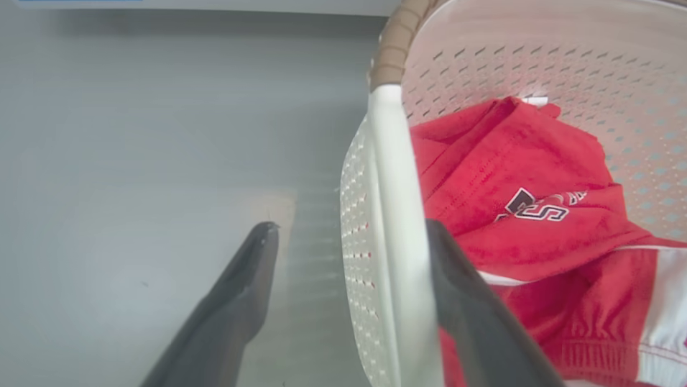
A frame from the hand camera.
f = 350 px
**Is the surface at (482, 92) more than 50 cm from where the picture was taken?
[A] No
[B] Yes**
[A] No

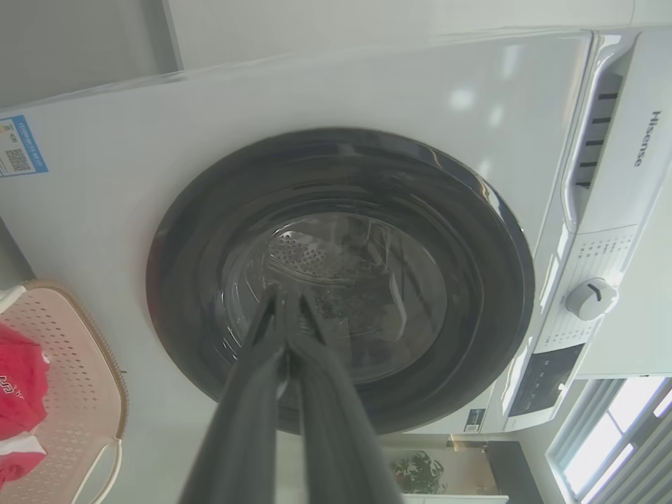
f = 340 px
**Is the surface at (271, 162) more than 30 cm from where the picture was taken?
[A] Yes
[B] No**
[A] Yes

